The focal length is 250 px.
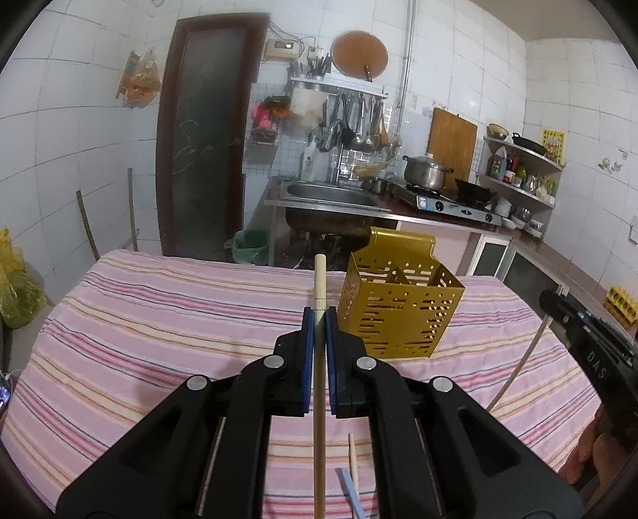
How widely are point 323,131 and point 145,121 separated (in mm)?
1220

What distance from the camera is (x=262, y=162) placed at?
1.44 metres

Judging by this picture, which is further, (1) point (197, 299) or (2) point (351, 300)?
(1) point (197, 299)

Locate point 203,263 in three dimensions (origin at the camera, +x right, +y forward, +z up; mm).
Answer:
(-241, 475, -18)

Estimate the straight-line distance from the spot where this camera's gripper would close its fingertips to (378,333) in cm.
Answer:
20.5

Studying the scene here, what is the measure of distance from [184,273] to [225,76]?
4.596 feet

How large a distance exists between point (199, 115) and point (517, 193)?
99.75 inches

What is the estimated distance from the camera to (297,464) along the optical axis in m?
0.18

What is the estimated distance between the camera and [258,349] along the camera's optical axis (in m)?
0.31

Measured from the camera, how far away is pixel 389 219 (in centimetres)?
114.8

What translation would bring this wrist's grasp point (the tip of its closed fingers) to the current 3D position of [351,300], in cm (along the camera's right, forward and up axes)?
(4.0, 17.3, -2.2)

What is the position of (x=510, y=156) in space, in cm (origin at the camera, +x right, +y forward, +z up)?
(153.8, 140.8, 78.6)

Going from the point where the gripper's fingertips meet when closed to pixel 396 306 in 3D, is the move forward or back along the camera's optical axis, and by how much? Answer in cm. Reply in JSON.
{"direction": "forward", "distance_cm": 15.7}

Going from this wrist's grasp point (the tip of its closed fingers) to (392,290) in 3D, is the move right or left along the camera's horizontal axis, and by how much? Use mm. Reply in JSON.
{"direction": "right", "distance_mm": 85}

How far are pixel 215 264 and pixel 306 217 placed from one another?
27.44 inches

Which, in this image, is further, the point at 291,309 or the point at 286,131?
the point at 286,131

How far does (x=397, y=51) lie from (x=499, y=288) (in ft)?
5.21

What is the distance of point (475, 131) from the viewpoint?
1.46 m

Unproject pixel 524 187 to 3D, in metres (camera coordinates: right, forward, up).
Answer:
(1.594, 1.360, 0.523)

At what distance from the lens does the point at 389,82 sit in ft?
4.20

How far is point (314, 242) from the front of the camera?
1.48 m

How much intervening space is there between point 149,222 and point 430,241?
185.9 cm

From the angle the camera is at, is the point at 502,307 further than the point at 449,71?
No

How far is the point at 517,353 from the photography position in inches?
12.87

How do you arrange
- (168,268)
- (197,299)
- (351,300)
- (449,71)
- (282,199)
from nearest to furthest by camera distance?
(351,300) → (197,299) → (168,268) → (282,199) → (449,71)

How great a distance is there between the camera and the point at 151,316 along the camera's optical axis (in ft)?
1.02

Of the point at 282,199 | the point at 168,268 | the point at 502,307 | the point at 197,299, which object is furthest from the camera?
the point at 282,199
